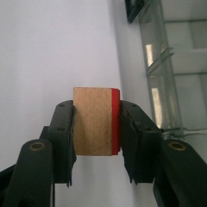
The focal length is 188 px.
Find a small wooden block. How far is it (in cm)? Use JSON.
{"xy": [93, 121], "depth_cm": 9.2}
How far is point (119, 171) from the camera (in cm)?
14.1
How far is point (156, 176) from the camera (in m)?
0.07
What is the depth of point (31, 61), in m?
0.15
